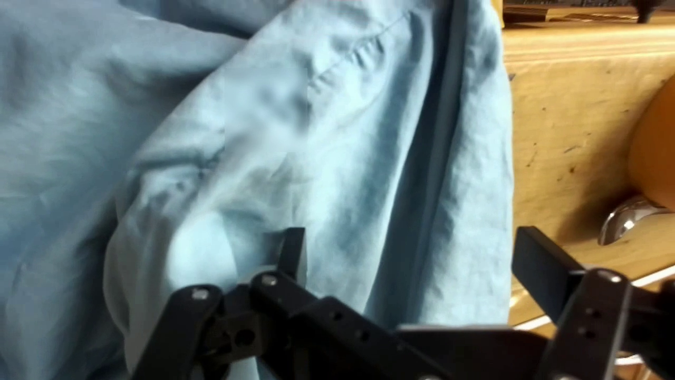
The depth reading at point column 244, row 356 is 12 centimetres.
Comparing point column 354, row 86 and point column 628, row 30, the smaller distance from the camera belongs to point column 354, row 86.
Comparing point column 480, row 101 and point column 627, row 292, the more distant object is point column 480, row 101.
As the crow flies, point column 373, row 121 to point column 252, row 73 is 5 centimetres.
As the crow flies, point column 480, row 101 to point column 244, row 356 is 14 centimetres.
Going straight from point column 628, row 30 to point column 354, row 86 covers 19 centimetres.
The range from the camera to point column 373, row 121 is 17 centimetres.
